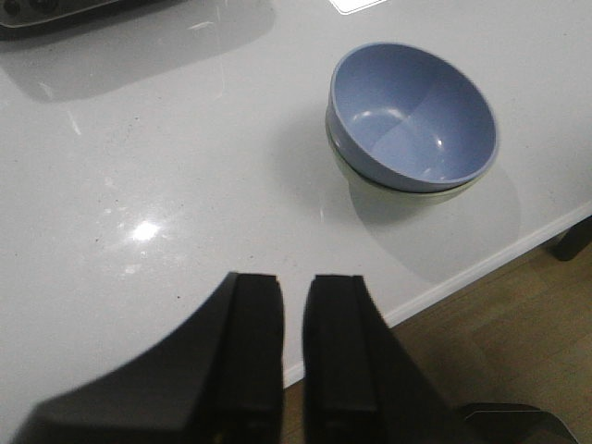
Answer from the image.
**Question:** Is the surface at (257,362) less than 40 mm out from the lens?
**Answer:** No

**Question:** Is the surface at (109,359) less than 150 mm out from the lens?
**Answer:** No

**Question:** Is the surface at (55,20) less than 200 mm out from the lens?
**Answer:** No

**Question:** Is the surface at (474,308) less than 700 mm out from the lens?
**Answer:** No

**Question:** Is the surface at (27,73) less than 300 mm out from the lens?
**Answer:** No

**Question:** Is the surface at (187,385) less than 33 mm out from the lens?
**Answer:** No

